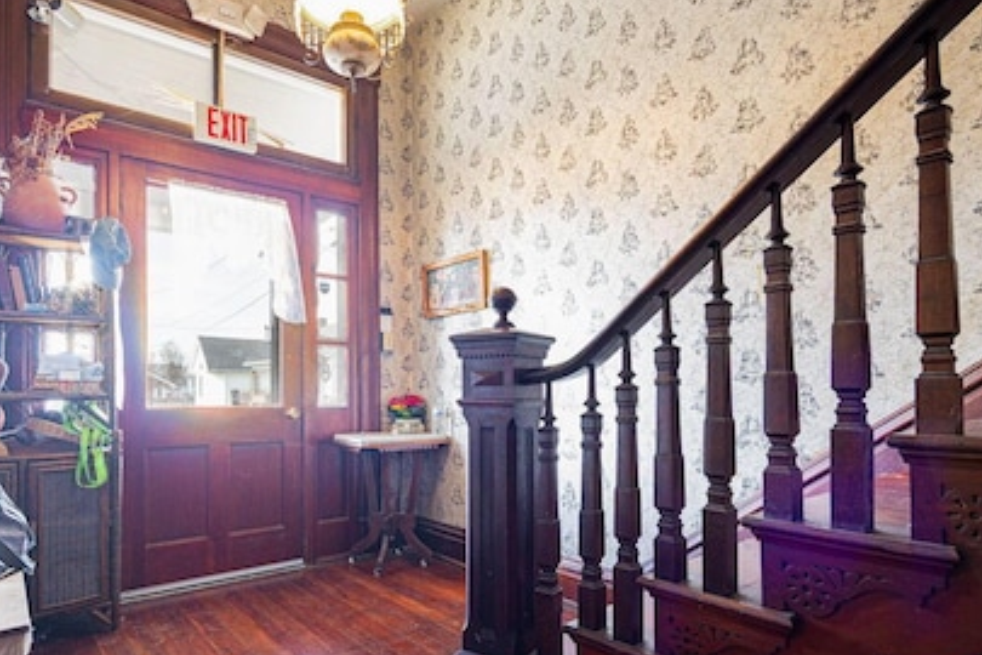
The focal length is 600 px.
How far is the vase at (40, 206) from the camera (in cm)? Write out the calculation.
Edge pixels: (3, 203), (69, 203)
True span: about 28.8 cm
Span in the image = 69 - 3 = 66 px
Depth = focal length * true span / span in the image = 600 * 28.8 / 66 = 261.8 cm
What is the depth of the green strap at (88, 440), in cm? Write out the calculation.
Edge pixels: (84, 401), (97, 488)
True span: about 39.6 cm
Span in the image = sqrt((97 - 84)^2 + (488 - 401)^2) = 88 px
Depth = focal length * true span / span in the image = 600 * 39.6 / 88 = 270.0 cm
